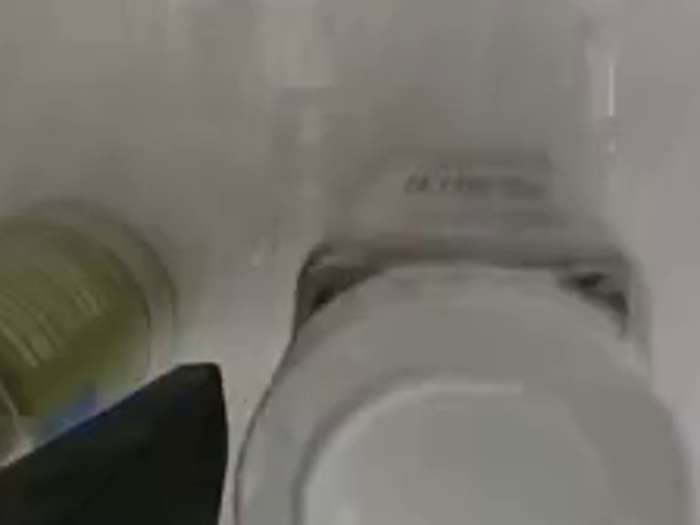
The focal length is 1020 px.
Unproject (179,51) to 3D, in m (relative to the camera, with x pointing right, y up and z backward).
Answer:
(-0.033, 0.042, -0.203)

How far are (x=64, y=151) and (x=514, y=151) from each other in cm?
9.1

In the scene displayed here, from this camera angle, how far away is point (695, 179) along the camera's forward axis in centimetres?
19.3

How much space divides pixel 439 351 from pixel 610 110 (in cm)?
10.1

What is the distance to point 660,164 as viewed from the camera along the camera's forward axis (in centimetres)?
19.3

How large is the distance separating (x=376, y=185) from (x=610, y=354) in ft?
0.326

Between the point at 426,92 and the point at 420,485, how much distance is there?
0.104 meters

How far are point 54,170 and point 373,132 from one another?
0.218 feet

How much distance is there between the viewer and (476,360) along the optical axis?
0.357ft

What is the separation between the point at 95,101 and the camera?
20.8 centimetres

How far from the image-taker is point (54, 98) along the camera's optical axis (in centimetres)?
20.9

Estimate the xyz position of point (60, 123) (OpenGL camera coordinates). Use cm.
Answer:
(-5.8, 2.8, -21.0)

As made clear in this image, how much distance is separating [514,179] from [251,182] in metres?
0.053

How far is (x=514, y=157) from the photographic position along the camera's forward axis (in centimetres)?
19.7

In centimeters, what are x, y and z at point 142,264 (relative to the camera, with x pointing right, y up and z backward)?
(-4.1, 0.0, -20.7)

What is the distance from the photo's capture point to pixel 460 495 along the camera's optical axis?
11.0cm

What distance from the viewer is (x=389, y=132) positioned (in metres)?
0.200

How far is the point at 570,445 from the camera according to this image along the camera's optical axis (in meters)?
0.108

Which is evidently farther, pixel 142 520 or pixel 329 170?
pixel 329 170
